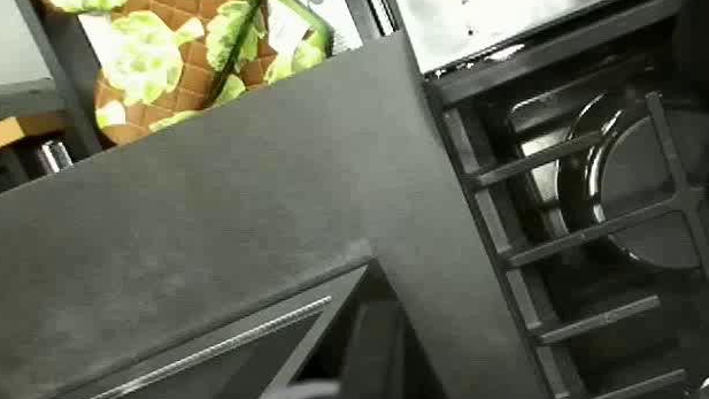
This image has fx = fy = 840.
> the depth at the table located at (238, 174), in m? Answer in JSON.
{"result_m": 0.675}
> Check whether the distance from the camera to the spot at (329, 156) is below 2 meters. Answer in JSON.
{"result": true}
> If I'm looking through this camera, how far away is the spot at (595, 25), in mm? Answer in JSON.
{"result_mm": 520}
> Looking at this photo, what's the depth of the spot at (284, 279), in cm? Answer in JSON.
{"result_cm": 68.2}
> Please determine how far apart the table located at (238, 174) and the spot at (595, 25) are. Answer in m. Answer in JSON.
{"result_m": 0.298}
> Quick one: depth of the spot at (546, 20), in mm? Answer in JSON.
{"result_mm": 535}
